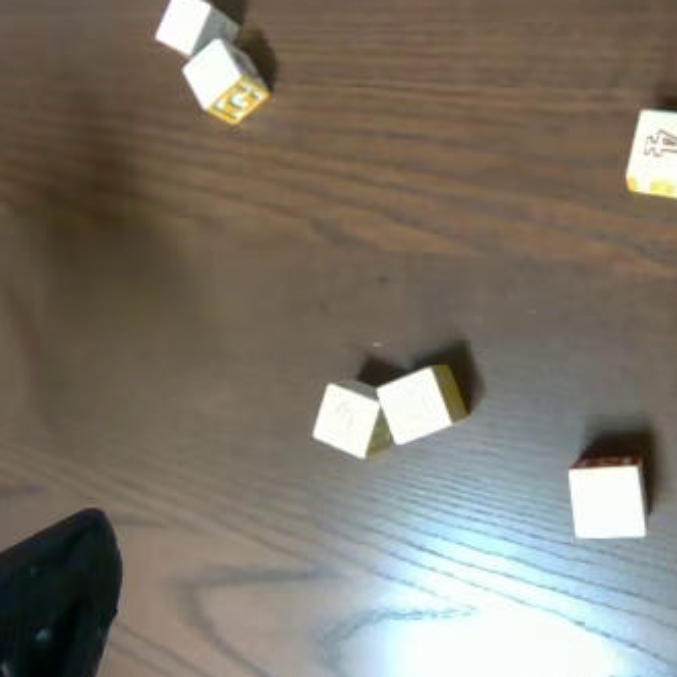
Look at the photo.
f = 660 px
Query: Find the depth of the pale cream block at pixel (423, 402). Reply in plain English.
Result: Relative to the camera, the pale cream block at pixel (423, 402) sits at a depth of 318 millimetres.
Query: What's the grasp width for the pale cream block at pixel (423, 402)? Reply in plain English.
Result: For the pale cream block at pixel (423, 402), the width is 38 millimetres.
